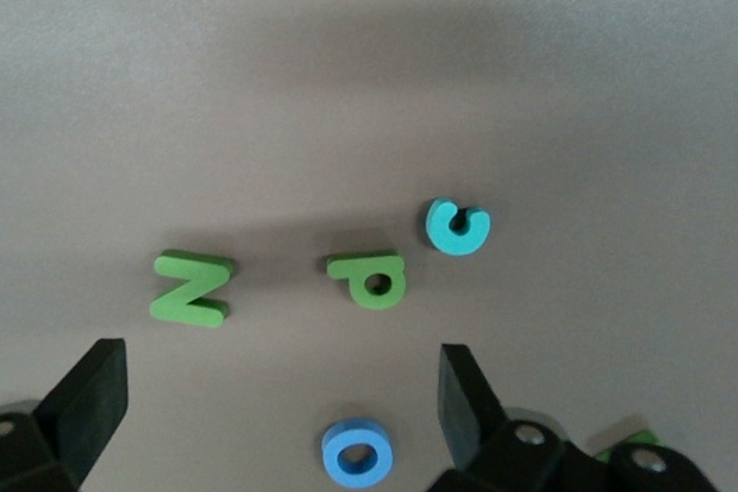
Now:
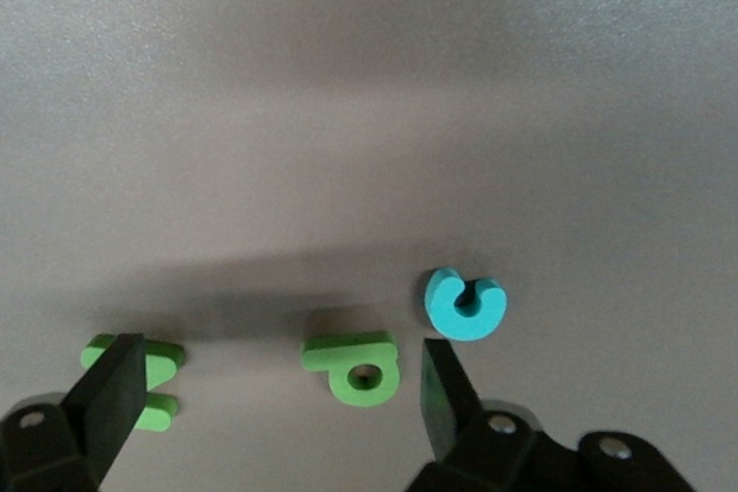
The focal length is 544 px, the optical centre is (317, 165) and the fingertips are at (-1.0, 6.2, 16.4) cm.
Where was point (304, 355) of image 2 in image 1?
[329, 265]
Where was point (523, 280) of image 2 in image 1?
[505, 209]
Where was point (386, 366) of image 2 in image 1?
[395, 276]
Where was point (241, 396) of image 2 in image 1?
[278, 301]
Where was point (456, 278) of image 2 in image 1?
[451, 204]
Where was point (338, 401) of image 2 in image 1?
[357, 305]
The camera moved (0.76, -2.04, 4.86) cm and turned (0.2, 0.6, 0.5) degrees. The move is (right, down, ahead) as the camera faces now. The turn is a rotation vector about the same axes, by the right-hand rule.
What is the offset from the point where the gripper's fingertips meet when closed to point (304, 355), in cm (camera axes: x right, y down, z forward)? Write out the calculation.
In image 1: (329, 265)
Lens distortion: small
Corrected for the turn = (329, 265) rotated by (-0.2, -0.6, -0.5) degrees = (324, 267)
Parallax in y = 267 - 355 = -88 px
Pixels from centre = 267 - 165 = 102 px
Depth = (focal length · move down - pixels from centre · move ahead) / parallax = (544 · (-2.04) - 102 · 4.86) / (-88) = (-1109.76 - 495.72) / (-88) = -1605.48 / (-88) = 18.2 cm
Right of the camera = (x - centre x) · depth / focal length = (304 - 317) · 18.2 / 544 = -0.4 cm
Down from the camera = (y - centre y) · depth / focal length = (355 - 165) · 18.2 / 544 = 6.4 cm
From the fingertips = (right, down, depth) - fingertips = (-0.4, 6.4, 18.2) - (-1.0, 6.2, 16.4) = (0.6, 0.2, 1.8) cm
Is that point where the fingertips would close? no
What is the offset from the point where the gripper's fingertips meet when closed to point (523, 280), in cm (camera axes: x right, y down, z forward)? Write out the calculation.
In image 1: (505, 209)
Lens distortion: small
Corrected for the turn = (505, 209) rotated by (-0.2, -0.6, -0.5) degrees = (499, 209)
Parallax in y = 209 - 280 = -71 px
Pixels from centre = 209 - 165 = 44 px
Depth = (focal length · move down - pixels from centre · move ahead) / parallax = (544 · (-2.04) - 44 · 4.86) / (-71) = (-1109.76 - 213.84) / (-71) = -1323.6 / (-71) = 18.6 cm
Right of the camera = (x - centre x) · depth / focal length = (523 - 317) · 18.6 / 544 = 7.0 cm
Down from the camera = (y - centre y) · depth / focal length = (280 - 165) · 18.6 / 544 = 3.9 cm
From the fingertips = (right, down, depth) - fingertips = (7.0, 3.9, 18.6) - (-1.0, 6.2, 16.4) = (8.0, -2.3, 2.2) cm
Is that point where the fingertips would close? no
